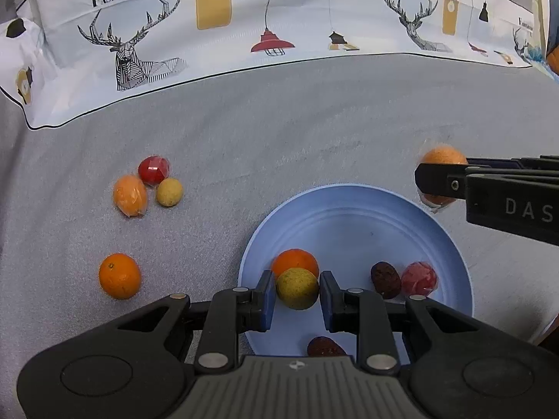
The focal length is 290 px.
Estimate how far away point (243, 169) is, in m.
0.297
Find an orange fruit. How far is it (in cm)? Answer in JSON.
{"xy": [118, 273], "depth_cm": 19.1}
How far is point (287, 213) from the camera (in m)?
0.246
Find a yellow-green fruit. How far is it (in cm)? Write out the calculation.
Location: (295, 285)
Opposite edges: (297, 267), (297, 310)
Size in pixels = 310 - 267 = 43 px
True size: about 2.2 cm
Distance from the camera = focal length * true size / size in pixels = 290 * 2.2 / 43 = 14.8 cm
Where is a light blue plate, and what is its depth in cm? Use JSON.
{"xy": [351, 226], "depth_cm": 26.5}
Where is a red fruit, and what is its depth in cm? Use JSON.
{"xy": [419, 280], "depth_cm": 21.8}
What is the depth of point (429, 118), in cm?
38.6
